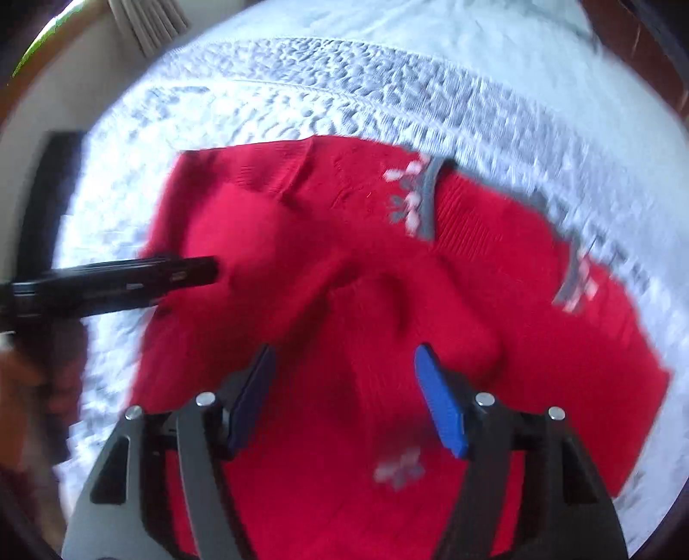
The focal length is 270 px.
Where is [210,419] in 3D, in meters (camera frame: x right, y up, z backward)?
(-0.042, -0.043, -0.066)

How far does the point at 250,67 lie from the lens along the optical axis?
26.7 centimetres

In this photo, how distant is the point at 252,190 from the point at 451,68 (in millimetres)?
301

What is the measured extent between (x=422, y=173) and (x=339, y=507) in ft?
0.830

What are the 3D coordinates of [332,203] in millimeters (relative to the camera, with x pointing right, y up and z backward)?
(-10, 60, -193)

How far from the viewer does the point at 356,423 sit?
0.146 metres

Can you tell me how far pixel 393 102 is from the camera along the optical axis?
22.6cm

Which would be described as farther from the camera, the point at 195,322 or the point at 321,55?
the point at 321,55

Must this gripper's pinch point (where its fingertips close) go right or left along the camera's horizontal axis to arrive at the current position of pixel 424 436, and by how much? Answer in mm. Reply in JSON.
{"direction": "right", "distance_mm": 48}

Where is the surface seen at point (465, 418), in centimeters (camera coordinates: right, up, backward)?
(3.8, -4.3, -6.9)

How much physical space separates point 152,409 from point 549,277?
1.080 feet

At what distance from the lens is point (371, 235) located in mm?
184

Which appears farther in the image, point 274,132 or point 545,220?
point 274,132

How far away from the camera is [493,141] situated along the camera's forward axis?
20.7 centimetres

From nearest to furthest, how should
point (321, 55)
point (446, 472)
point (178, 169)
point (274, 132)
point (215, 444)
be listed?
point (215, 444)
point (446, 472)
point (178, 169)
point (274, 132)
point (321, 55)

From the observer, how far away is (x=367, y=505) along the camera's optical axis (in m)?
0.126

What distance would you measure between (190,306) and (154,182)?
0.536 feet

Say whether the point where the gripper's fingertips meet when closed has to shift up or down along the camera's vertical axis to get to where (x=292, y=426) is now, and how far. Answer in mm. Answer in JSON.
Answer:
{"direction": "down", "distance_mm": 53}

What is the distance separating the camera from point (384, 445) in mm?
140

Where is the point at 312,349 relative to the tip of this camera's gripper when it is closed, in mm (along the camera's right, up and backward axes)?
(-22, -4, -30)

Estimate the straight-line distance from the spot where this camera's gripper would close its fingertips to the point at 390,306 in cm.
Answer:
4.4

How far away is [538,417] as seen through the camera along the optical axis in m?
0.063

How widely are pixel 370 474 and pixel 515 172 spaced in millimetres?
274

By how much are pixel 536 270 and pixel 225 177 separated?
10.64 inches

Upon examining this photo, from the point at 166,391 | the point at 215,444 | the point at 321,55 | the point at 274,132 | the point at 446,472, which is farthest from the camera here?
the point at 321,55

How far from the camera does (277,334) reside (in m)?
0.159
